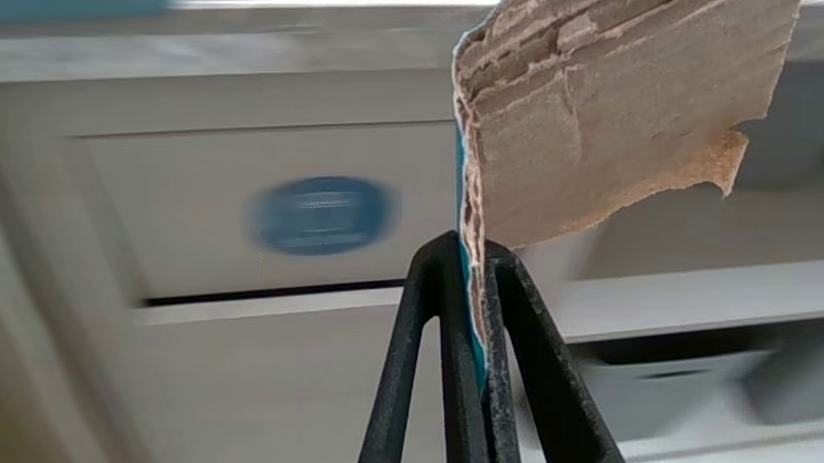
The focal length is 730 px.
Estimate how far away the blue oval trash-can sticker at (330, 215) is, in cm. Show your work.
Physical size ≈ 9.5 cm
Endpoints: (255, 215), (388, 215)
Size in pixels = 388 - 255 = 133 px
Depth = focal length · physical size / size in pixels = 730 · 9.5 / 133 = 52.1 cm
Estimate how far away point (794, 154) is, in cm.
82.6
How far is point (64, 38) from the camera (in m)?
0.306
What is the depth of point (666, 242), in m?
0.827
